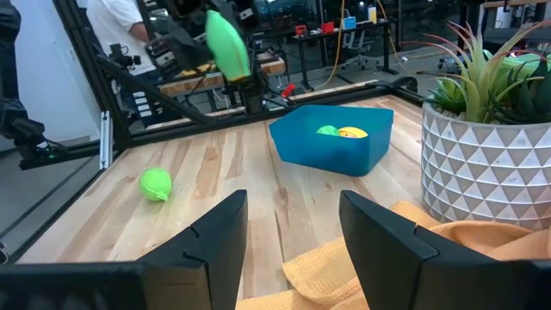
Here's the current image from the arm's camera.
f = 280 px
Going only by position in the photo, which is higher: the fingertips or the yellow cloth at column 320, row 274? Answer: The fingertips are higher in the photo.
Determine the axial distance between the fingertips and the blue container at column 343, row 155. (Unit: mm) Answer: 292 mm ahead.
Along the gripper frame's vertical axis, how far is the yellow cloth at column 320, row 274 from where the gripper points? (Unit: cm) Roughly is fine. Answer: Go 15 cm down.
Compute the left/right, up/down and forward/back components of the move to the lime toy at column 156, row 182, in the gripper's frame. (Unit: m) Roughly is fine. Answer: You'd move 0.20 m left, 0.15 m down and 0.32 m forward.
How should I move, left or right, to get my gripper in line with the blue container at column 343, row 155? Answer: Right, no doubt.
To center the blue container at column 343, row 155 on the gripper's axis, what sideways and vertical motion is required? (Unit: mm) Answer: It's 91 mm right and 91 mm down.
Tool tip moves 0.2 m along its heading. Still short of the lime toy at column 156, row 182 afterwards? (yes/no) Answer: Yes
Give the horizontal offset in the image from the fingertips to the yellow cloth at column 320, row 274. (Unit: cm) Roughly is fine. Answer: Maybe 3 cm right.
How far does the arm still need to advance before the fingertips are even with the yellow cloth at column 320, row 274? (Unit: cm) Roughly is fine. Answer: It's 11 cm.
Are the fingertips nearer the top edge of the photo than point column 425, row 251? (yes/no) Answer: Yes.
